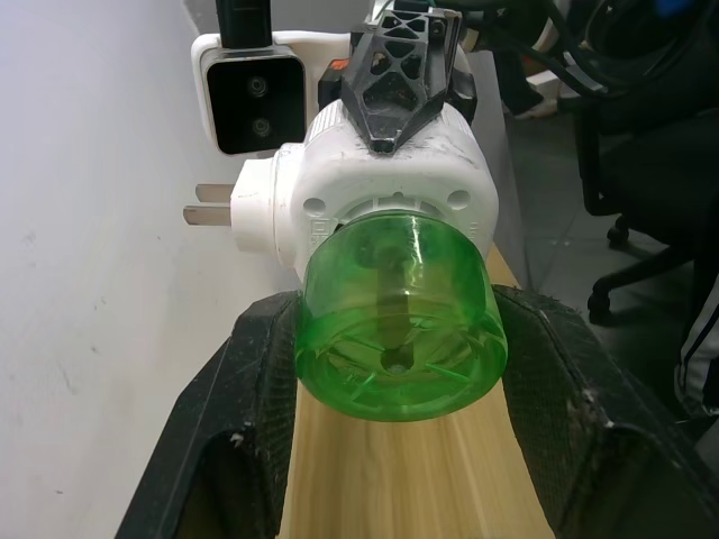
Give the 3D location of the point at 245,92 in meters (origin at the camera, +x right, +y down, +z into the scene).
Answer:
(-0.044, -0.069, 0.173)

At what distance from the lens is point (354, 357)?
0.285 ft

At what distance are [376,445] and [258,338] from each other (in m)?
0.349

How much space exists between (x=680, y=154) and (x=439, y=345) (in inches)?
39.47

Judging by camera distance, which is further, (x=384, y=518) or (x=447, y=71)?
(x=384, y=518)

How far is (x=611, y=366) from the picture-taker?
2.55 inches

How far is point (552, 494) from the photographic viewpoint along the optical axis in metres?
0.070

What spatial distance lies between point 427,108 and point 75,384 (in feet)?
1.108

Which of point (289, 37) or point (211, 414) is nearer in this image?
point (211, 414)

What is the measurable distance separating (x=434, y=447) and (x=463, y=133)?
31.5cm

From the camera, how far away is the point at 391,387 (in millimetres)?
91

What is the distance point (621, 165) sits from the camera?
0.904m

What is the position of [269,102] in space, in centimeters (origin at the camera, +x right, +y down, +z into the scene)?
(-3.6, -6.6, 17.5)

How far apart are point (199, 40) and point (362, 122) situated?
117mm

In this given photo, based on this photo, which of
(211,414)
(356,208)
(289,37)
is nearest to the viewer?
(211,414)

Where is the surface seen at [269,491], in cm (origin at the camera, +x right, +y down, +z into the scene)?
(-1.3, 3.3, 6.4)

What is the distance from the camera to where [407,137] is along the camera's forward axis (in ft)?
0.341

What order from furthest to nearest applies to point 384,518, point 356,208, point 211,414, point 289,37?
point 384,518, point 289,37, point 356,208, point 211,414

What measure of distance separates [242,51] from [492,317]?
14.7 centimetres

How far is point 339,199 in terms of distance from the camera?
0.100 metres

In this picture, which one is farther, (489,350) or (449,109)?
(449,109)

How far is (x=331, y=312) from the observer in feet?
0.270

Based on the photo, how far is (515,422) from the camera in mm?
86
